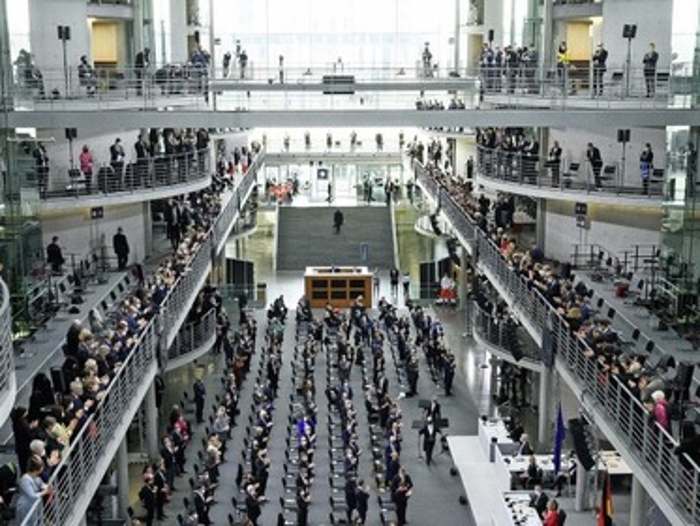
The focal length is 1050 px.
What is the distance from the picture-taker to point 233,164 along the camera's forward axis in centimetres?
3730

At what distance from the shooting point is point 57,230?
20.8 meters

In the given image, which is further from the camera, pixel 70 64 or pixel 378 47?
pixel 378 47

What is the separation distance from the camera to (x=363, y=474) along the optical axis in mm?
18088

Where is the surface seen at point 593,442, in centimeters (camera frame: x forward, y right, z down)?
(1660, 391, 287)

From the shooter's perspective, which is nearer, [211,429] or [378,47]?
[211,429]

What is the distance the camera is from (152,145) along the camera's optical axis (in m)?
22.8

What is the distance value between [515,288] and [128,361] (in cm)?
804

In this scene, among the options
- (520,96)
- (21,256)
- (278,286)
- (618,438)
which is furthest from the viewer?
(278,286)

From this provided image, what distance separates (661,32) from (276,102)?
67.6ft

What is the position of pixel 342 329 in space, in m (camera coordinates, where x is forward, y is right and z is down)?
(26.66, -0.19, 1.70)

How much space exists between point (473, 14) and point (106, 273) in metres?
20.6

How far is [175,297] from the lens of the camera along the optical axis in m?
18.5

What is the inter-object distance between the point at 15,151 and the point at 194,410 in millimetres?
6669

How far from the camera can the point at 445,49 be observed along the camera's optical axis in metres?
47.2

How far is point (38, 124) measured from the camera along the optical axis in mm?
17483

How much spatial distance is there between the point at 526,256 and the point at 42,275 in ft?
27.8

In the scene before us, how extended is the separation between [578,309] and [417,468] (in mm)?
4911

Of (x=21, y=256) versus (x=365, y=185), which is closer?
(x=21, y=256)

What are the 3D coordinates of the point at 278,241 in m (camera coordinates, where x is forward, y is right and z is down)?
(39.89, -2.70, -0.82)

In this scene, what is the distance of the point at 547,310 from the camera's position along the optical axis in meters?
16.8

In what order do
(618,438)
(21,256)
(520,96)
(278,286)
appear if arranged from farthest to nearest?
(278,286)
(520,96)
(21,256)
(618,438)

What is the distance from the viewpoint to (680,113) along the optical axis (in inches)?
659
